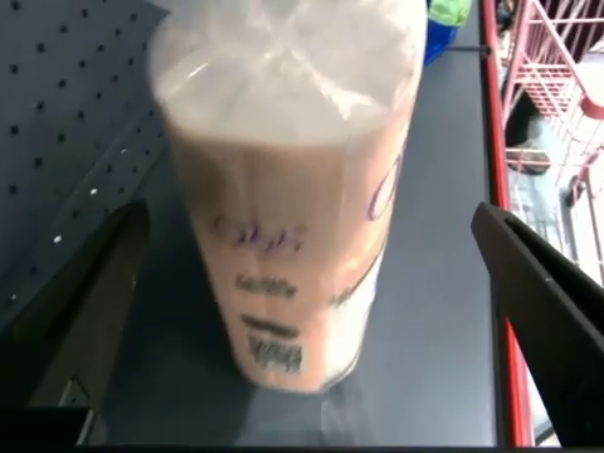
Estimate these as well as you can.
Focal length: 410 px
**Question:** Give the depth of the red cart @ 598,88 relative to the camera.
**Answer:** 28.4 inches

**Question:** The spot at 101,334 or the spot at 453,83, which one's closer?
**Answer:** the spot at 101,334

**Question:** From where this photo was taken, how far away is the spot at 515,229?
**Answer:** 4.4 inches

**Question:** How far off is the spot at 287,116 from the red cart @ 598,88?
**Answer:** 32.7 inches

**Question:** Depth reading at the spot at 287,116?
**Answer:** 3.7 inches

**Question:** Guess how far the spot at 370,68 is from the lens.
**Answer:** 4.2 inches

